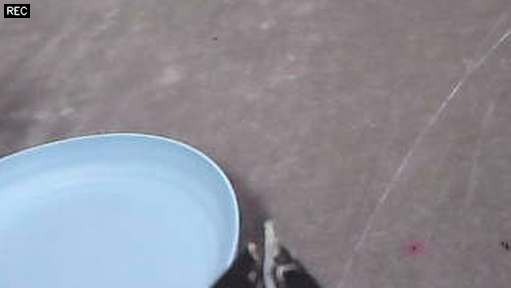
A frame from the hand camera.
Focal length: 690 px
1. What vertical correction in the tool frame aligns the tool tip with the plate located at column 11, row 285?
down by 11.2 cm
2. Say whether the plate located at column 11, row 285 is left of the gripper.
yes
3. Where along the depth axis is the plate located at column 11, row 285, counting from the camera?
approximately 32.3 cm
